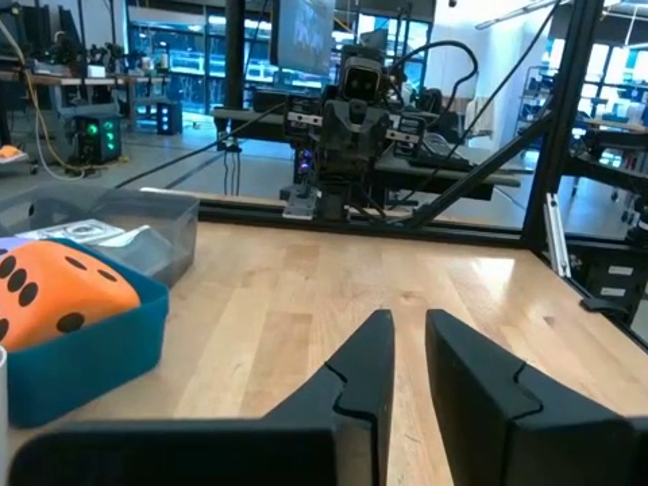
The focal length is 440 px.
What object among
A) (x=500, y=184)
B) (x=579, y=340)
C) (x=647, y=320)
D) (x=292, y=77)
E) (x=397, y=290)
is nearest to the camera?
(x=579, y=340)

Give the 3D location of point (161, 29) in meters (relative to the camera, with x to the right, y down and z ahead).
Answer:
(-1.669, -2.213, 4.682)

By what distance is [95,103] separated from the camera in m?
4.638

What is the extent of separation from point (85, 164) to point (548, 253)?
4.539 metres

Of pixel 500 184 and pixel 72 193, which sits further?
pixel 500 184

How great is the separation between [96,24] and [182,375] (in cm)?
525.9

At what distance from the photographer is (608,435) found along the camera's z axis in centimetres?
3.6

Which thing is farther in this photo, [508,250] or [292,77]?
[292,77]

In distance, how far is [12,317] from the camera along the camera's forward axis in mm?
302

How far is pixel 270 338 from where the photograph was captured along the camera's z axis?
0.437 meters

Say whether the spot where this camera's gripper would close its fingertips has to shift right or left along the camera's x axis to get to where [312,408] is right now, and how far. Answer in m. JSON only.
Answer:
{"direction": "left", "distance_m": 0.022}

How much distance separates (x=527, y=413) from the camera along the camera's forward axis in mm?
56

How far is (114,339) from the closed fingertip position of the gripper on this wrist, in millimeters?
293

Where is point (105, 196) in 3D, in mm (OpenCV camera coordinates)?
(-297, -64, 627)

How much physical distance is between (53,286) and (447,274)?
475 millimetres

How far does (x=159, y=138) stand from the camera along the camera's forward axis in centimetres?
518.2

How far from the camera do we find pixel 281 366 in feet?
1.290

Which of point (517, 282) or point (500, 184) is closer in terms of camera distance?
point (517, 282)

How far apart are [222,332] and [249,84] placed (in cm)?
93.1

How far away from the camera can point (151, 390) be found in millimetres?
354

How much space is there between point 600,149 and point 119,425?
3.036ft

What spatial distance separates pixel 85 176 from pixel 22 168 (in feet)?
1.608

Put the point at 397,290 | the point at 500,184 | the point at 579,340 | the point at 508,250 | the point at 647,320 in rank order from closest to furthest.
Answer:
the point at 579,340 < the point at 397,290 < the point at 508,250 < the point at 500,184 < the point at 647,320

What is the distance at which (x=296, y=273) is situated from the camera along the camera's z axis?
0.586 m

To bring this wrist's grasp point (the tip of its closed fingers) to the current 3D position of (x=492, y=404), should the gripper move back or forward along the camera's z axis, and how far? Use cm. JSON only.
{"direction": "back", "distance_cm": 4.7}

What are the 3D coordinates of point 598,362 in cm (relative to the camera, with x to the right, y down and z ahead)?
(28.5, 12.4, 42.5)

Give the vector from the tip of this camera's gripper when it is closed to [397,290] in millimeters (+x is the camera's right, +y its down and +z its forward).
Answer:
(75, 42, 450)
